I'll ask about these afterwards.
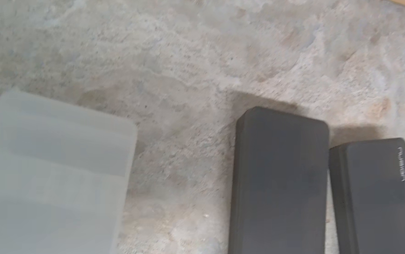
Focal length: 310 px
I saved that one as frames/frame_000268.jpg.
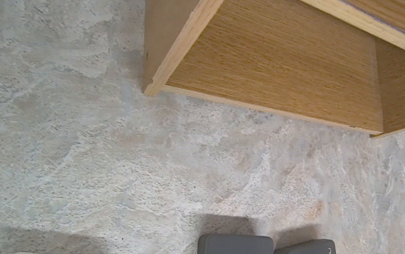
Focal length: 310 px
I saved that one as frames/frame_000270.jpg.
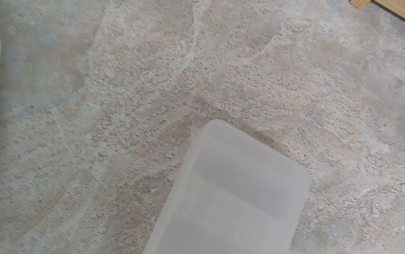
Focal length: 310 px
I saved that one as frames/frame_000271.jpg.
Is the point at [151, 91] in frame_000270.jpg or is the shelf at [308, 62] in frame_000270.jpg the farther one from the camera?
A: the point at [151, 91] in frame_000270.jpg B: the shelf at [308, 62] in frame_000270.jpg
B
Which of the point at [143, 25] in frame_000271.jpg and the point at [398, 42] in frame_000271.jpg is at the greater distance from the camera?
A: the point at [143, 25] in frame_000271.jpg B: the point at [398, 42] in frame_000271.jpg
B
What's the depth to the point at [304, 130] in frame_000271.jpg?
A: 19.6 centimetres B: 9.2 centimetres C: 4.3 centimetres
A
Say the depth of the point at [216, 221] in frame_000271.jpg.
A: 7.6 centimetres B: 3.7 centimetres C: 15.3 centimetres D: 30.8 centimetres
C
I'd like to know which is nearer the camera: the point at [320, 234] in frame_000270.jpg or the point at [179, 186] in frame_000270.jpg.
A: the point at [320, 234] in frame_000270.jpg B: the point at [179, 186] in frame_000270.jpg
B
